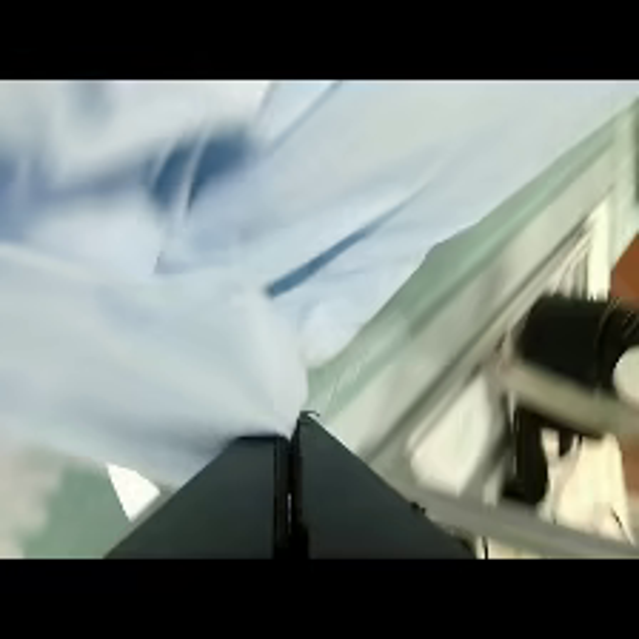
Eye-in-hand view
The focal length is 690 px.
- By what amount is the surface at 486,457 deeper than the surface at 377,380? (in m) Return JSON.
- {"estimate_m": 0.154}
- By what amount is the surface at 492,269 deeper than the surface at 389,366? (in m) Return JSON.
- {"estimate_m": 0.107}
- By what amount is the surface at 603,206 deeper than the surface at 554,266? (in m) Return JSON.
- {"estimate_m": 0.124}
